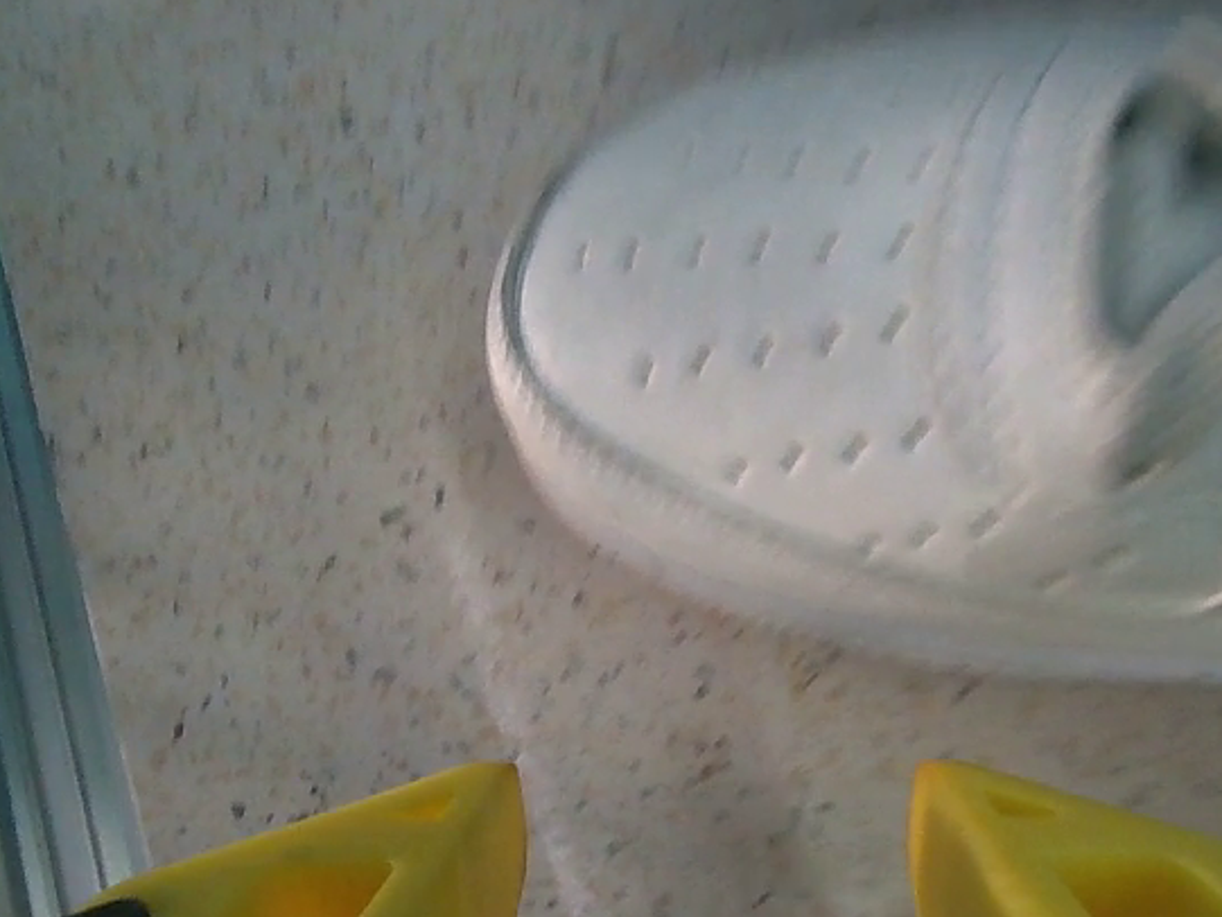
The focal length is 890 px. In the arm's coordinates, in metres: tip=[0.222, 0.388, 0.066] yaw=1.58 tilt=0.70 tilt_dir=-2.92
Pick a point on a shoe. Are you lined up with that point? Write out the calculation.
Shoe: at (985, 344)
Spot straight below the gripper: (771, 760)
Error right in the image ≈ 0.028 m
Error up in the image ≈ 0.042 m
Image right, in the arm's axes = (cos(yaw), sin(yaw)) = (cos(1.58), sin(1.58)) = (-0.009, 1.000)
Image up, in the arm's axes = (-sin(yaw), cos(yaw)) = (-1.000, -0.009)
Move = error right · image right + error up · image up = 0.028 · (-0.009, 1.000) + 0.042 · (-1.000, -0.009) = (-0.042, 0.028) m
New position = tip + move = (0.222, 0.388) + (-0.042, 0.028) = (0.180, 0.416) m
Distance to move = √((-0.042)² + 0.028²) = 0.050 m
Lined up (within 0.02 m)? 0.050 ≥ 0.02, so no
